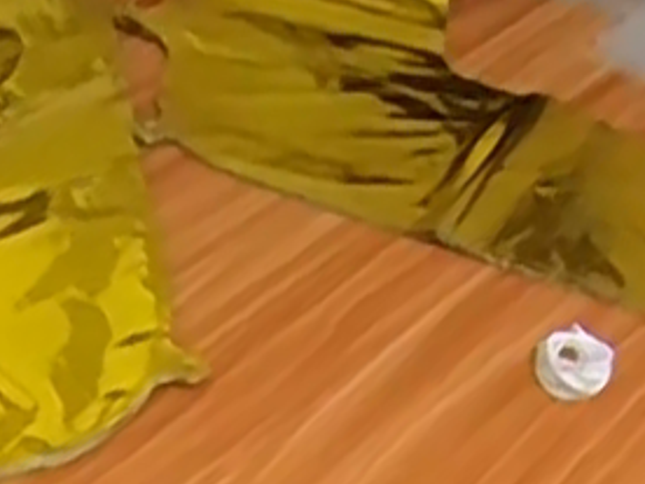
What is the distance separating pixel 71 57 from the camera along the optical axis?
724 mm

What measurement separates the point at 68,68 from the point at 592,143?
0.804ft

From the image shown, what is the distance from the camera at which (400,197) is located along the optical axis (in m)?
0.65

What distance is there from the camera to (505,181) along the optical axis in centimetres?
67.3

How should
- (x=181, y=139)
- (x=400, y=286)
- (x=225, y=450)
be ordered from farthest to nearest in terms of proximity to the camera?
1. (x=181, y=139)
2. (x=400, y=286)
3. (x=225, y=450)

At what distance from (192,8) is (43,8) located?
71 mm

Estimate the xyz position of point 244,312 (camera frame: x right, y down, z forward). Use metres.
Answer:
(-0.030, 0.027, 0.581)

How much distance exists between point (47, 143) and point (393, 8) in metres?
0.20

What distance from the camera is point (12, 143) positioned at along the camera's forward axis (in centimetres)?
67.2

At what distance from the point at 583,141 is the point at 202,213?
0.18 meters

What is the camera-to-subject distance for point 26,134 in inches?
26.67

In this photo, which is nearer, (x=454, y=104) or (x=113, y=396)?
(x=113, y=396)

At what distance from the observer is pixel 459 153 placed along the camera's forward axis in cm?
69.2

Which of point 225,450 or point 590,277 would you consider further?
point 590,277

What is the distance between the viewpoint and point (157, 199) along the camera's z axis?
63.9 cm

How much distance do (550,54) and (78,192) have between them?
239 millimetres

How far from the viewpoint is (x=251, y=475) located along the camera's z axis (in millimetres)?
518

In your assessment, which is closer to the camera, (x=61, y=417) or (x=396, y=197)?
(x=61, y=417)

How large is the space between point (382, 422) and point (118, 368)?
0.319ft

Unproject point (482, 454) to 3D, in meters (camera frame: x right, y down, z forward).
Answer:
(0.056, 0.075, 0.525)

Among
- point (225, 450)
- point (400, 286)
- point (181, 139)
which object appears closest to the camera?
point (225, 450)

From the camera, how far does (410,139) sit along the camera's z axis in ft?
2.25

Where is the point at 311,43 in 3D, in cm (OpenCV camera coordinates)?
(-0.5, -9.6, 74.2)
